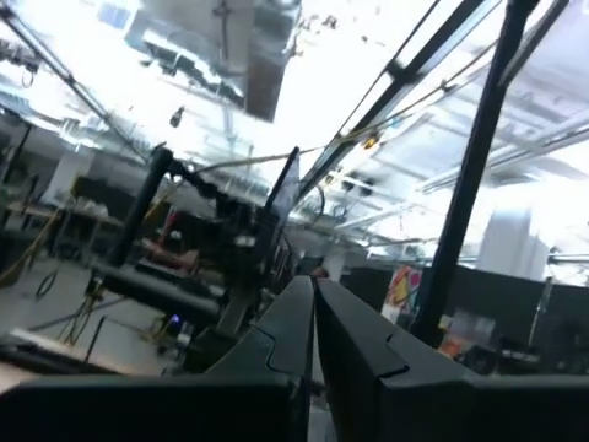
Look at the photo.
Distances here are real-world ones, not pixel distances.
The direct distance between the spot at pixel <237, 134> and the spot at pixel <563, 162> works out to 339.3 centimetres.
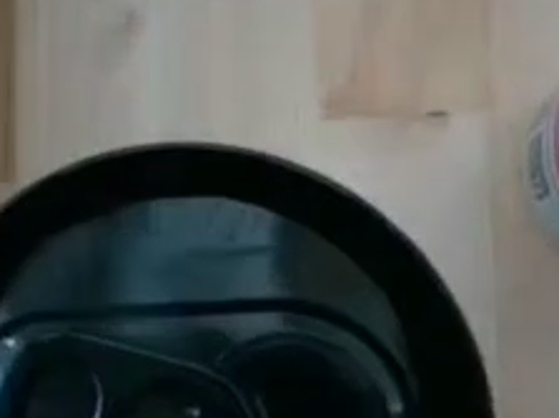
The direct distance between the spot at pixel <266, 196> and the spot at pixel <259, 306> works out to 1.0 centimetres.
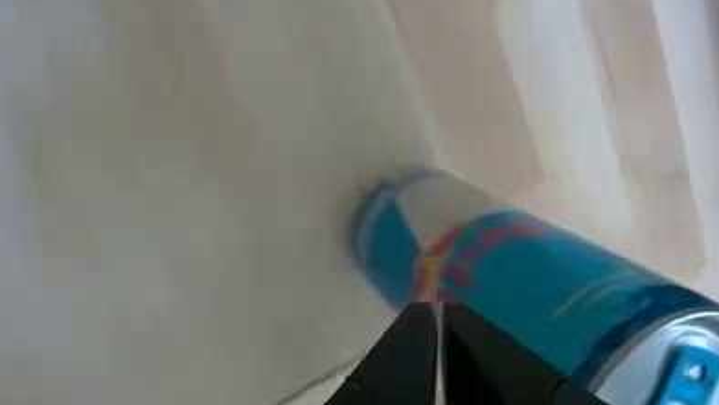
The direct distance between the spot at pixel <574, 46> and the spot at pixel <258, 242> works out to 18.2 centimetres.
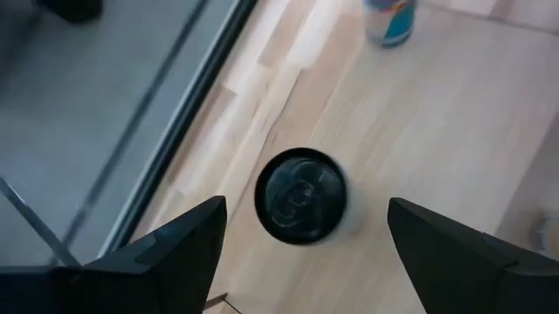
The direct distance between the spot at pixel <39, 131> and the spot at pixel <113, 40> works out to 79.1 centimetres.
